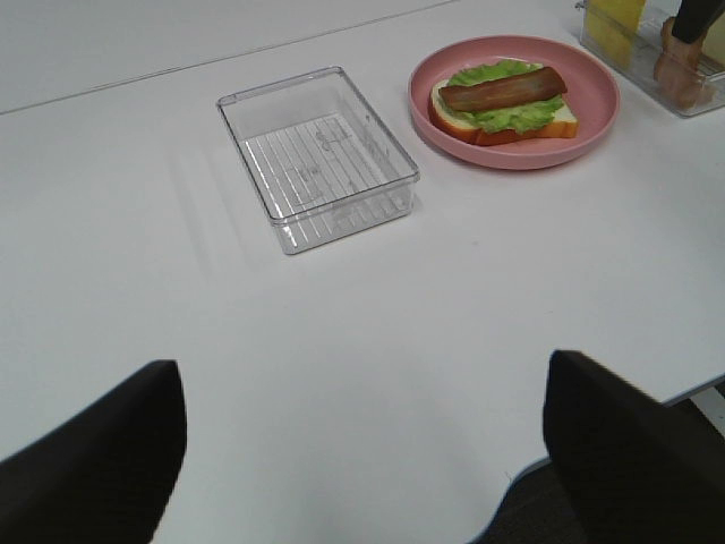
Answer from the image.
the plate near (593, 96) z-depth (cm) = 58.2
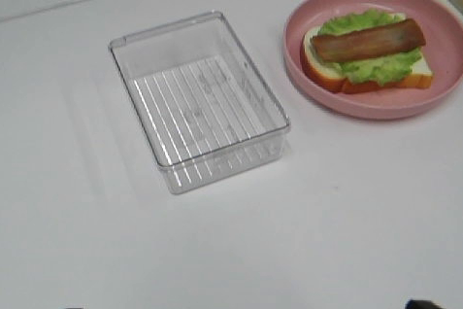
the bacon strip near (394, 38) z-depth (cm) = 53.4
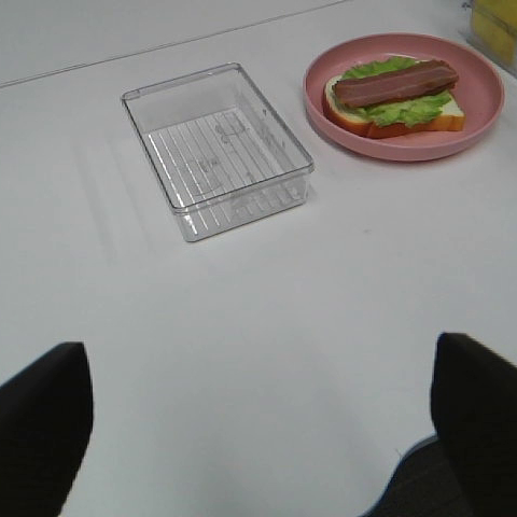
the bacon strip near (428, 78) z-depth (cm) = 56.5
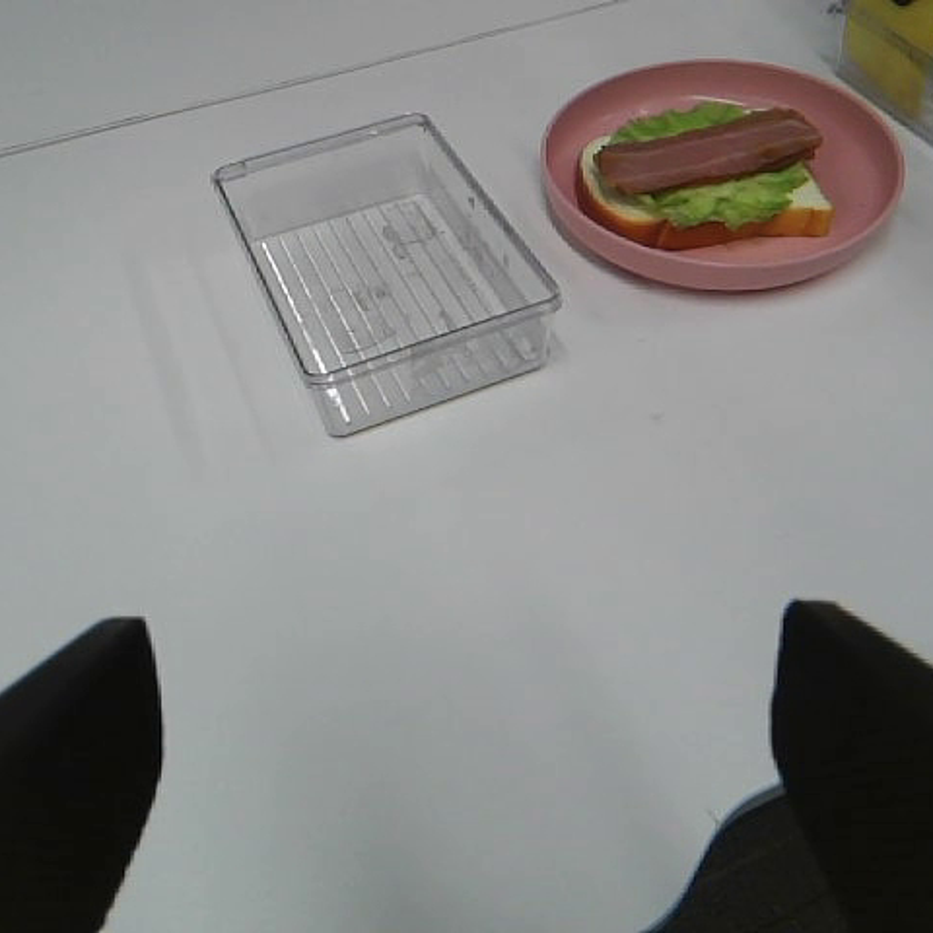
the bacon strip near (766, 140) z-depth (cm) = 56.5
